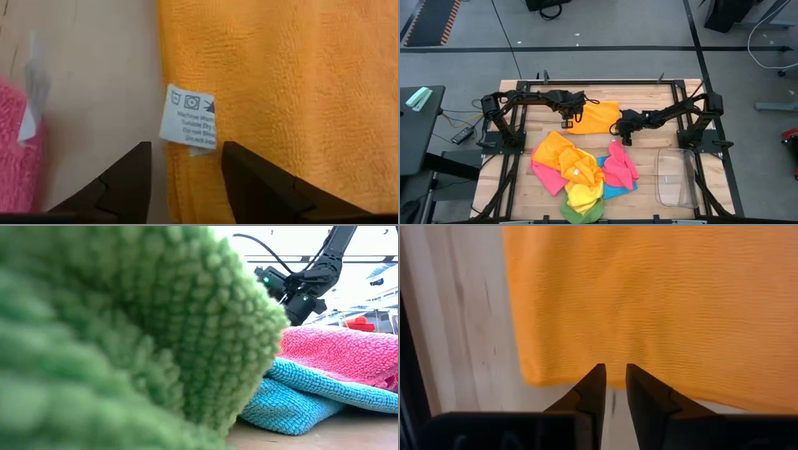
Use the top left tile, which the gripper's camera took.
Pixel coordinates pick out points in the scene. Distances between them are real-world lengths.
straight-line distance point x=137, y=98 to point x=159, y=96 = 0.009 m
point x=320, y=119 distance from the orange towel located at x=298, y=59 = 0.027 m
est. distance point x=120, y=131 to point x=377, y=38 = 0.126 m
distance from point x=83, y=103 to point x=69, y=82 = 0.011 m
